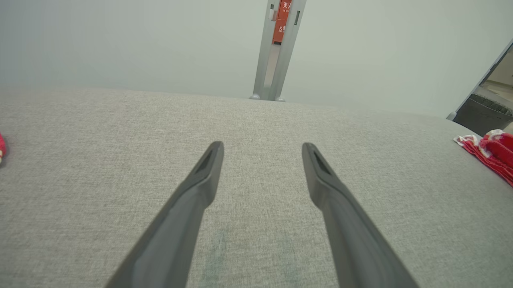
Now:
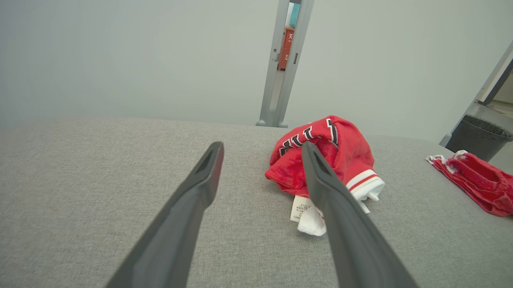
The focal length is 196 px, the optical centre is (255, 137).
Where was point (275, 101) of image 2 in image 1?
[272, 72]
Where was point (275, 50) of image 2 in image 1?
[271, 8]
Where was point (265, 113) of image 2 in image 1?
[259, 87]
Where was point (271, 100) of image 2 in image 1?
[267, 71]
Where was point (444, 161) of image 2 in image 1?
[476, 143]
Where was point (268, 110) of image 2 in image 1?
[263, 85]
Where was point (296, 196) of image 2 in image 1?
hidden
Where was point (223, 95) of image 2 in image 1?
[209, 63]
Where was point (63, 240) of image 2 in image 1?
out of view
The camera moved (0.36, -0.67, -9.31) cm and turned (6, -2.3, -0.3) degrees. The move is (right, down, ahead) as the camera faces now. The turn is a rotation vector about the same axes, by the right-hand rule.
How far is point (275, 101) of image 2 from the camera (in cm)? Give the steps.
Same point in image 1: (272, 72)
Lens distortion: small
With the camera's turn undone = (272, 72) rotated by (-6, 2.3, 0.3) degrees = (280, 94)
Disparity in y = 94 − 101 = -7 px, too small to triangulate
Depth by eye ≈ 74.4 cm
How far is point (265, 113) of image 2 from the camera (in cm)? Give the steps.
Same point in image 1: (259, 87)
Lens distortion: small
With the camera's turn undone = (259, 87) rotated by (-6, 2.3, 0.3) degrees = (267, 108)
Disparity in y = 108 − 113 = -5 px, too small to triangulate
Depth by eye ≈ 75.5 cm
